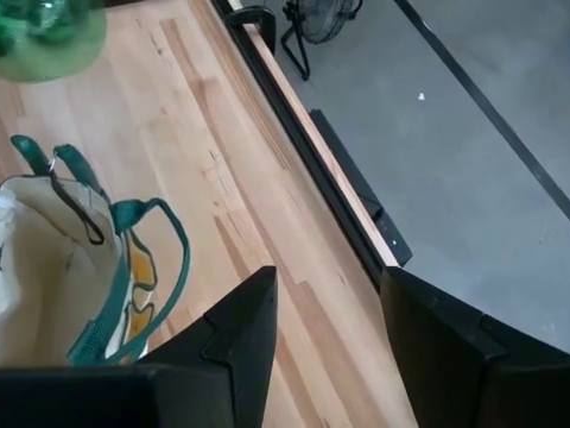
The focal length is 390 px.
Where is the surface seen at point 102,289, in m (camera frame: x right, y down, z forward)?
(-0.190, 0.079, 0.407)

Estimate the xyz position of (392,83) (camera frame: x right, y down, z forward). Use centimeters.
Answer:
(51.2, -61.7, 180.6)

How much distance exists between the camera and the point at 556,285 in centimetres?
145.4

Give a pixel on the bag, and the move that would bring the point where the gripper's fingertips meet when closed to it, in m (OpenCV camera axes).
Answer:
[19, 285], offset (-0.239, 0.042, 0.223)

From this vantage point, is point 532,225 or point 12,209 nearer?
point 12,209

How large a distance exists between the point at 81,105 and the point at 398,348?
560 mm

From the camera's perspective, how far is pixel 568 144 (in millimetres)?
1777

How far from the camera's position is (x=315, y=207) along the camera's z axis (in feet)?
1.634

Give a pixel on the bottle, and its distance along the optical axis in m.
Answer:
(13, 35), 0.214 m

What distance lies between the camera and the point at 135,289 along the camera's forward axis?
326mm

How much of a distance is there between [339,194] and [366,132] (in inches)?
49.17

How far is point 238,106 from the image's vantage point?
55.5 centimetres

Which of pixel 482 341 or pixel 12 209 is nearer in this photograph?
pixel 482 341

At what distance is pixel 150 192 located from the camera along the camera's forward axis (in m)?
0.483

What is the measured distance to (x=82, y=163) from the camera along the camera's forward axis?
0.317m

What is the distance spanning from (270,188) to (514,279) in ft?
4.396

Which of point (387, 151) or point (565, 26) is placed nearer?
point (387, 151)

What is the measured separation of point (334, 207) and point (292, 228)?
0.198ft

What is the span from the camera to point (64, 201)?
330mm
